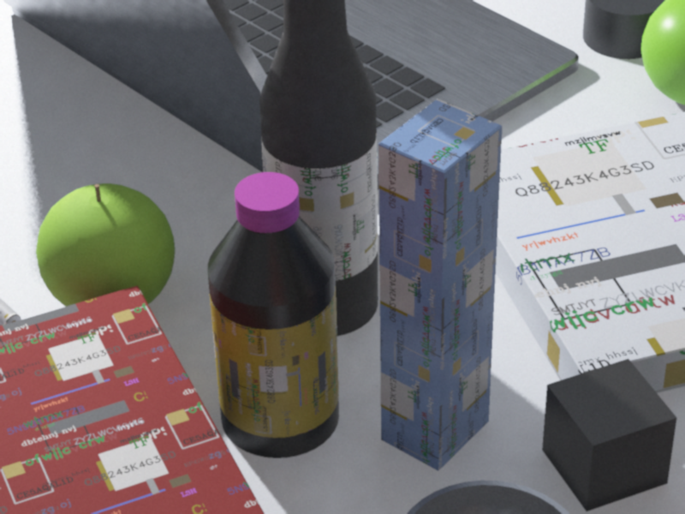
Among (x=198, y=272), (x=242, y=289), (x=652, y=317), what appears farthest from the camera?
(x=198, y=272)

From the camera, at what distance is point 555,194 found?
0.998 metres

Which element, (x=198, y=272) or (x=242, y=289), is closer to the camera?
(x=242, y=289)

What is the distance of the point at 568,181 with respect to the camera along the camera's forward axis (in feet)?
3.307

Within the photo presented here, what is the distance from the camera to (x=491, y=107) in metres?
1.098

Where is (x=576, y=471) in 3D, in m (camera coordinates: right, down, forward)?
(0.115, 0.105, 0.846)

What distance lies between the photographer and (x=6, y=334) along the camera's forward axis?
88.7 centimetres

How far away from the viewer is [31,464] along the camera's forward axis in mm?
815

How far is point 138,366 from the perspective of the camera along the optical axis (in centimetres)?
86.6

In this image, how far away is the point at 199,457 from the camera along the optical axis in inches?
32.13

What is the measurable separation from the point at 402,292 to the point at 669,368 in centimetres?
17.2

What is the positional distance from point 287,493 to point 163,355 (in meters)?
0.094

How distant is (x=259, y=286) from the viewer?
2.672 feet

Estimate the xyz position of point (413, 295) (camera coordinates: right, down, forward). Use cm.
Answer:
(3.3, 1.8, 81.0)

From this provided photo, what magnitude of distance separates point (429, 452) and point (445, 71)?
1.129 ft

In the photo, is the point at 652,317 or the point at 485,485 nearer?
the point at 485,485

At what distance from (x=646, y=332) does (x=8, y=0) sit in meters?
0.539
